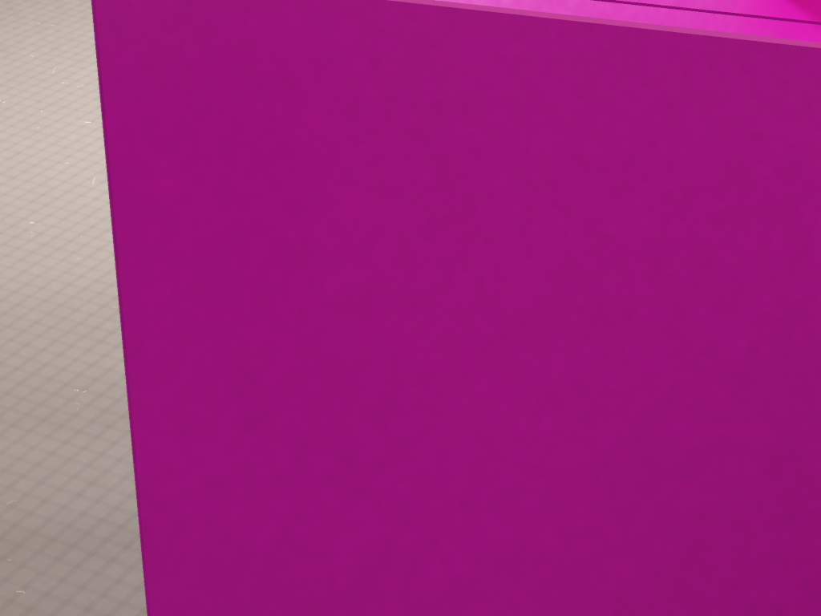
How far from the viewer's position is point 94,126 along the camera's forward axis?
5.232 feet

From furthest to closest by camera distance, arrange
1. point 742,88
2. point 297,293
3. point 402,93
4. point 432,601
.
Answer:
point 432,601, point 297,293, point 402,93, point 742,88

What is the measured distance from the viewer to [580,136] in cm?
43.4

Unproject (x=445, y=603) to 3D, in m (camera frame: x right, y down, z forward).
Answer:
(0.010, 0.089, 0.520)

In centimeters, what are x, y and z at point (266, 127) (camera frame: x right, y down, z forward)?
(-3.8, -4.8, 46.1)

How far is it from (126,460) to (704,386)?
72.0cm

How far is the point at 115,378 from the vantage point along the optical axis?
1.21 metres

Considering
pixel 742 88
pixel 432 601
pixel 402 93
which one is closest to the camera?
pixel 742 88

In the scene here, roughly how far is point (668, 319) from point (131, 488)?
699 mm

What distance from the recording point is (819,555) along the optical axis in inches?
18.55

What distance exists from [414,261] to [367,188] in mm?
24

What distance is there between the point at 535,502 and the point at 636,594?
0.04 m

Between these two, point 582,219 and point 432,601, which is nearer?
point 582,219

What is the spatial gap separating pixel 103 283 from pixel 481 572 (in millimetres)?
867

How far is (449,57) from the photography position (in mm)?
435

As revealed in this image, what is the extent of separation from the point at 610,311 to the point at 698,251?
30mm

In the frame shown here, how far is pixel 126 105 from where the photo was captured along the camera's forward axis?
0.47m

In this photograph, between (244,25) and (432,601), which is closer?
(244,25)

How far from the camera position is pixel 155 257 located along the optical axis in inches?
19.38

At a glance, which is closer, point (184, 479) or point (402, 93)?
point (402, 93)

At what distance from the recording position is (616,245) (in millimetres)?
446

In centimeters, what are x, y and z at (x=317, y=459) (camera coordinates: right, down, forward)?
(-2.7, 4.4, 50.9)

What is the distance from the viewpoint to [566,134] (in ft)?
1.43
